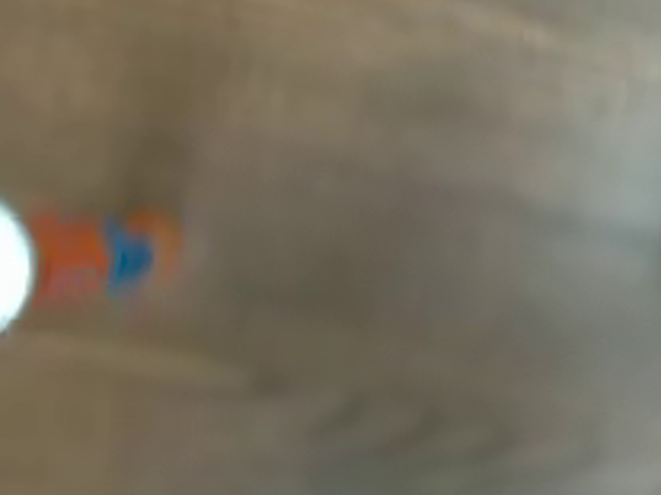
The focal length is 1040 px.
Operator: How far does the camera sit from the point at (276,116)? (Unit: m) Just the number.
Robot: 0.418
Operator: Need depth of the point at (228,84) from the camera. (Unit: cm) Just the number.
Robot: 42.1
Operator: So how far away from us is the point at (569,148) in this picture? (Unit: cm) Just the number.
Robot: 39.8
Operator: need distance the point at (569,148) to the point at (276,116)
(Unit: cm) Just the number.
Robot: 11.5
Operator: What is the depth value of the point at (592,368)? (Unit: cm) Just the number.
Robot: 39.9
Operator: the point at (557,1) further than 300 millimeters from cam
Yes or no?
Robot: yes
